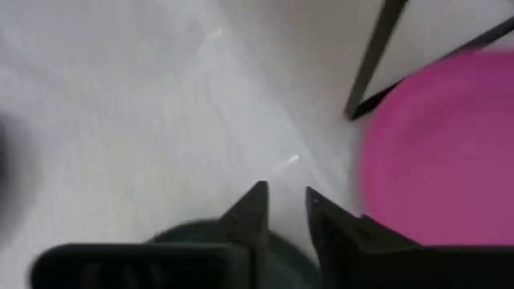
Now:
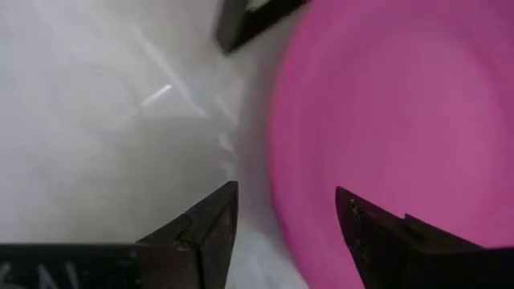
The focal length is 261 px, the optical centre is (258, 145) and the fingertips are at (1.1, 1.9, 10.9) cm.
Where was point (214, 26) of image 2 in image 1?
[345, 106]
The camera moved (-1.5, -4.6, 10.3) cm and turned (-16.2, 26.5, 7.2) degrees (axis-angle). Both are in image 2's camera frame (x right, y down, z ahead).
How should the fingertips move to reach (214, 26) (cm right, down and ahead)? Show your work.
Same point in image 1: (345, 106)
Lens distortion: small
Corrected for the turn = (345, 106) rotated by (16.2, -26.5, -7.2) degrees = (212, 24)
Parallax in x = 212 - 214 = -2 px, too small to triangulate
Depth ≈ 11.9 cm
Right of the camera = (x - centre x) × depth / focal length = (214 - 258) × 11.9 / 261 = -2.0 cm
Down from the camera = (y - centre y) × depth / focal length = (26 - 145) × 11.9 / 261 = -5.4 cm
From the fingertips = (right, down, depth) - fingertips = (-2.0, -5.4, 11.9) - (1.1, 1.9, 10.9) = (-3.1, -7.3, 1.0) cm
Would the fingertips close on that exact spot? no
